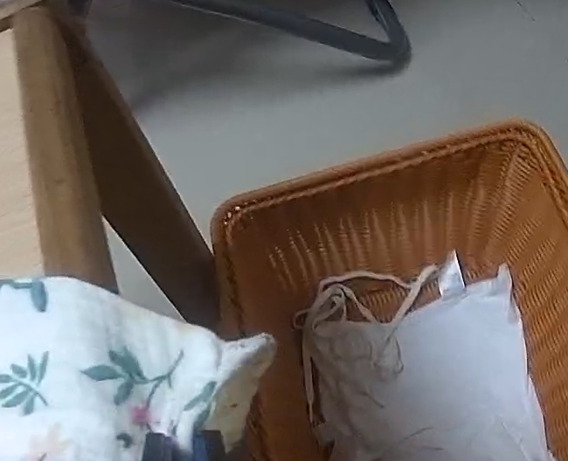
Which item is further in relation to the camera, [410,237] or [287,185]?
[410,237]

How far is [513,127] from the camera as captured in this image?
54.4 centimetres

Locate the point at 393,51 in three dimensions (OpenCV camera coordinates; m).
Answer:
(0.146, -0.233, 0.817)

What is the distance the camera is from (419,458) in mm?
578

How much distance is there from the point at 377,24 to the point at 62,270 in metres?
0.760

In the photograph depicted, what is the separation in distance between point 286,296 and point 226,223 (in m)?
0.134

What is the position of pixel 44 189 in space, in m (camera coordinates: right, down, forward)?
(-0.086, -0.016, 0.223)

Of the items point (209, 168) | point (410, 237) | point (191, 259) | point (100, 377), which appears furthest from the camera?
point (209, 168)

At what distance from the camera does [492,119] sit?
0.777m

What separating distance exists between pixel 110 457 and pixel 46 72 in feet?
0.553

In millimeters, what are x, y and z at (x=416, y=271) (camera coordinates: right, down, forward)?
(137, 41, 660)

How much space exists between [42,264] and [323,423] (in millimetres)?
458

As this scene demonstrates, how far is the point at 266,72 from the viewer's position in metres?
0.869

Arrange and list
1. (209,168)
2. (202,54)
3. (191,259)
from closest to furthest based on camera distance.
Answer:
1. (191,259)
2. (209,168)
3. (202,54)

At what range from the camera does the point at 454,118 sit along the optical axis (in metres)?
0.787

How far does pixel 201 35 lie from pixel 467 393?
624 mm

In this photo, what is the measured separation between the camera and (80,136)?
0.242 metres

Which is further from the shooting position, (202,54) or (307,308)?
(202,54)

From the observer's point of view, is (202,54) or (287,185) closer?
(287,185)

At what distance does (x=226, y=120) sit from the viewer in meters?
0.840

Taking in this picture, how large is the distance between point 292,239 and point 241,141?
0.257 m

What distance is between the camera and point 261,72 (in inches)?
34.29

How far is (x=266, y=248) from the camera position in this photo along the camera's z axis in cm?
59.3
